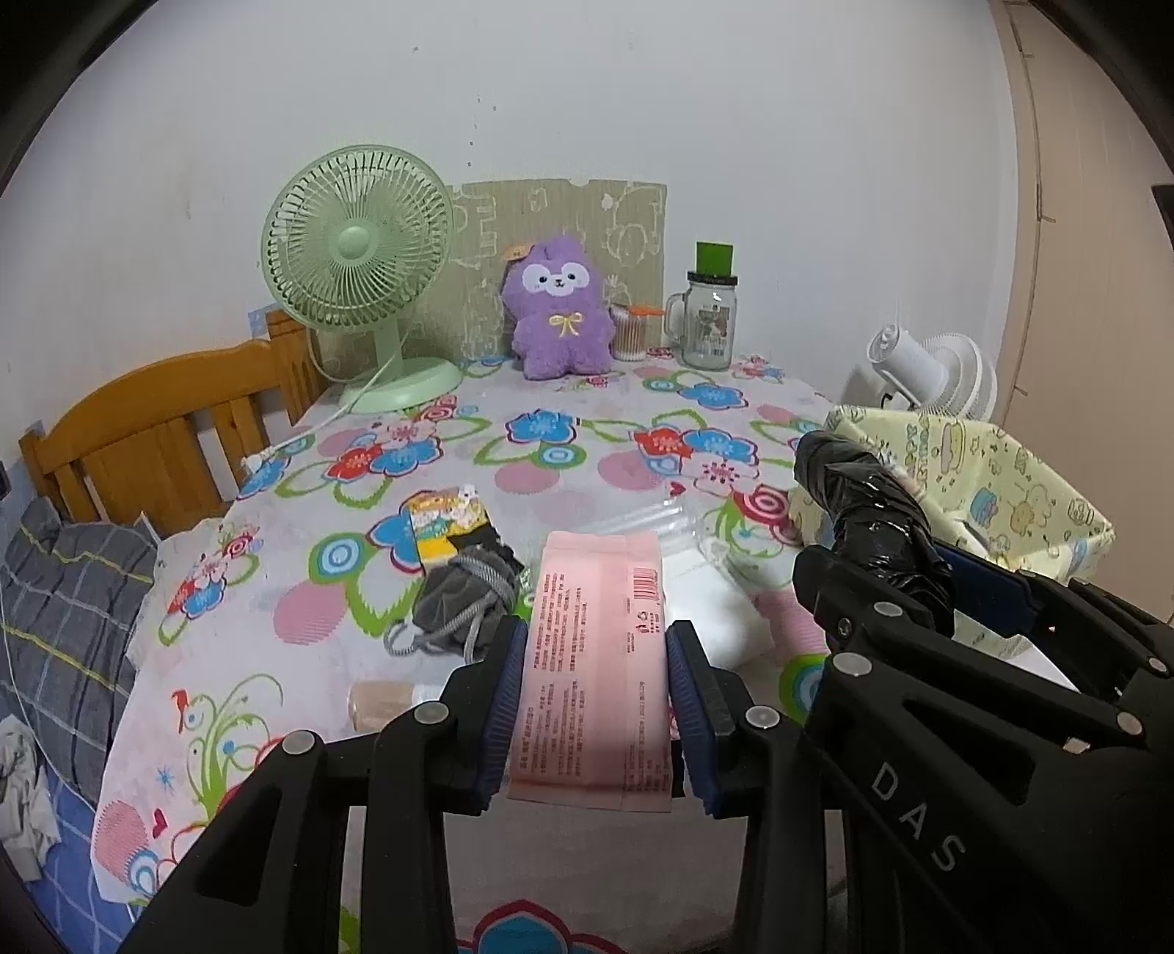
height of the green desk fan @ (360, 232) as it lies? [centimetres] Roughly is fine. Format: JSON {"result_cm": 31}
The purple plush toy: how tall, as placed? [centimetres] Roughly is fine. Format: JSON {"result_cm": 16}
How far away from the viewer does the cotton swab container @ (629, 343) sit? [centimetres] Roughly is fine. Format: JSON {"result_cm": 64}
